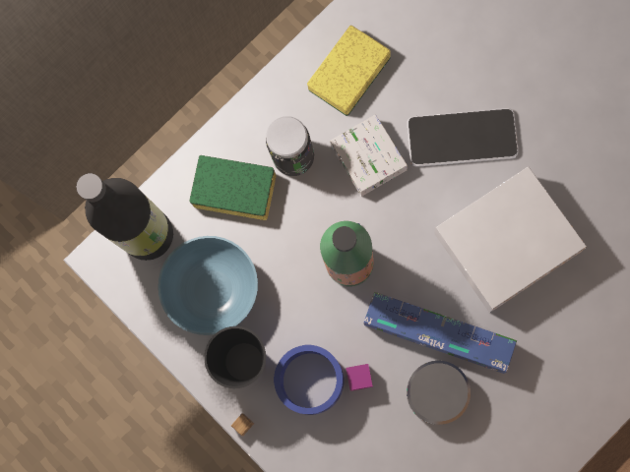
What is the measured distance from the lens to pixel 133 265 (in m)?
1.513

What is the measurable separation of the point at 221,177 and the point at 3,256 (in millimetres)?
856

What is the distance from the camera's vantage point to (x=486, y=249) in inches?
56.51

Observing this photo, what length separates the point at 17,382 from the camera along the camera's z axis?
2120 mm

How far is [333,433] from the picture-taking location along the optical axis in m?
1.452

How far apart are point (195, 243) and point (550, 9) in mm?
615

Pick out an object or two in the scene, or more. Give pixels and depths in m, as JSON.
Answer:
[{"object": "block", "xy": [242, 424], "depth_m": 1.442}, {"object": "box", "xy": [368, 155], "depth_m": 1.490}]

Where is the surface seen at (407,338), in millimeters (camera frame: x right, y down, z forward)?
(125, 140, 1447)

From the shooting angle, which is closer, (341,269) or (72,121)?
(341,269)

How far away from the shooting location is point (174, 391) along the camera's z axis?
6.873ft

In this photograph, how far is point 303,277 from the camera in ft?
4.901

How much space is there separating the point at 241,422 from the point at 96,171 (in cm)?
84.0

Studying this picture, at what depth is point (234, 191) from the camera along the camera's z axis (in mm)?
1485

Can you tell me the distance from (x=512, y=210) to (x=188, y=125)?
0.939 meters

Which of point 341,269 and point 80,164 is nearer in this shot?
point 341,269

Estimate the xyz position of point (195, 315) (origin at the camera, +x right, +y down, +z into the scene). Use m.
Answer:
(-0.167, 0.111, 1.485)

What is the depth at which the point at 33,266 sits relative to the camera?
2161mm

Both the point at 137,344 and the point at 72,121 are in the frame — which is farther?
the point at 137,344
